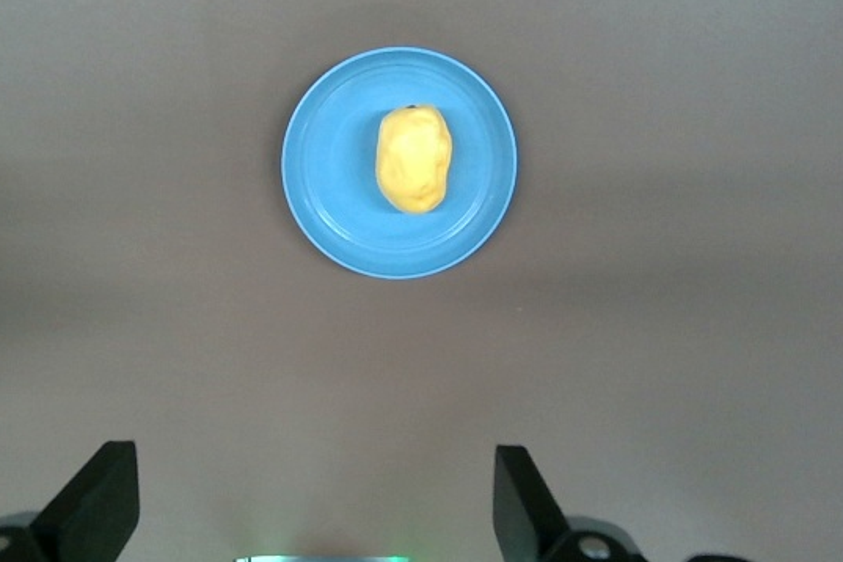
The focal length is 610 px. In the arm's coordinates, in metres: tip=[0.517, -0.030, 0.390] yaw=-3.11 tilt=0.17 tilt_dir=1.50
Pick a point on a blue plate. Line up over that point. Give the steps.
Blue plate: at (338, 204)
Going straight down, the gripper lands at: (352, 183)
Offset right in the picture: about -0.013 m
Offset up in the picture: about -0.019 m
Picture right, in the arm's axes = (cos(yaw), sin(yaw)) = (cos(-3.11), sin(-3.11)) = (-1.000, -0.032)
Picture up, in the arm's axes = (-sin(yaw), cos(yaw)) = (0.032, -1.000)
Move = offset right * picture right + offset up * picture up = -0.013 * (-1.000, -0.032) + (-0.019) * (0.032, -1.000) = (0.012, 0.019) m
New position = tip + move = (0.517, -0.030) + (0.012, 0.019) = (0.529, -0.011) m
Distance to move = sqrt(0.012^2 + 0.019^2) = 0.022 m
Already lined up (within 0.02 m)? 0.022 >= 0.02, so no
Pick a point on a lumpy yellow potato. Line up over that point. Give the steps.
Lumpy yellow potato: at (415, 140)
Going straight down, the gripper lands at: (352, 183)
Offset right in the picture: about 0.050 m
Offset up in the picture: about 0.042 m
Picture right, in the arm's axes = (cos(yaw), sin(yaw)) = (cos(-3.11), sin(-3.11)) = (-1.000, -0.032)
Picture up, in the arm's axes = (-sin(yaw), cos(yaw)) = (0.032, -1.000)
Move = offset right * picture right + offset up * picture up = 0.050 * (-1.000, -0.032) + 0.042 * (0.032, -1.000) = (-0.049, -0.044) m
New position = tip + move = (0.517, -0.030) + (-0.049, -0.044) = (0.468, -0.074) m
Distance to move = sqrt((-0.049)^2 + (-0.044)^2) = 0.066 m
Already lined up (within 0.02 m)? 0.066 >= 0.02, so no
